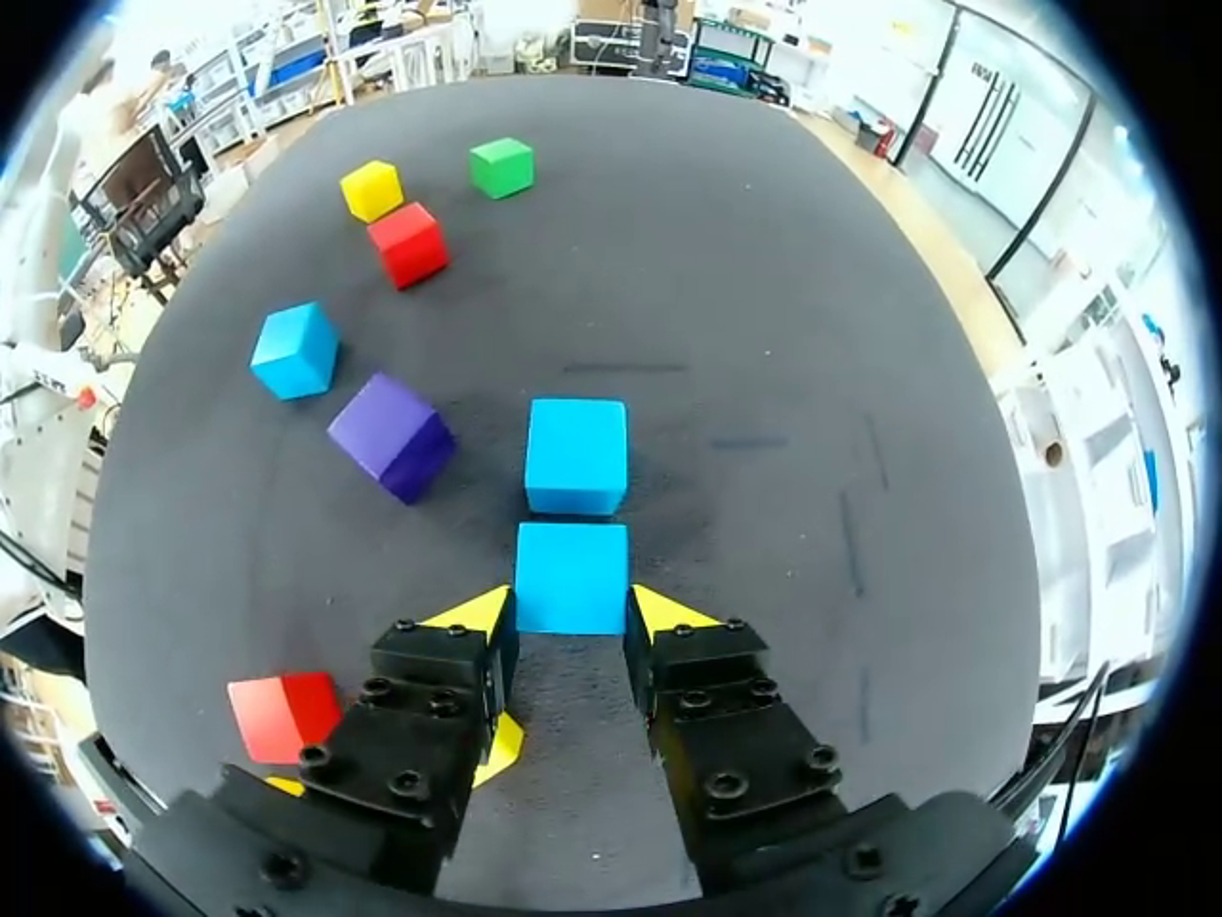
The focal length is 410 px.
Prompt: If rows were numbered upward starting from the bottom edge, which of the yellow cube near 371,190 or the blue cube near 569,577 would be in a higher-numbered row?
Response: the yellow cube

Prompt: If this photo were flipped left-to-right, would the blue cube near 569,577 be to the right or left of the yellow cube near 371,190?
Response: left

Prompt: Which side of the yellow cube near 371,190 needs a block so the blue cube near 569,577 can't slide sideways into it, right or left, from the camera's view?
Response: right

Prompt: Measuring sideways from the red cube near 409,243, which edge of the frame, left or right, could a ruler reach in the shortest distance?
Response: left

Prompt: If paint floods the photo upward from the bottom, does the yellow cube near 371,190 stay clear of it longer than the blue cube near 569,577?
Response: yes

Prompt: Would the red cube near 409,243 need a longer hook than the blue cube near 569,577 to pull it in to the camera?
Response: yes

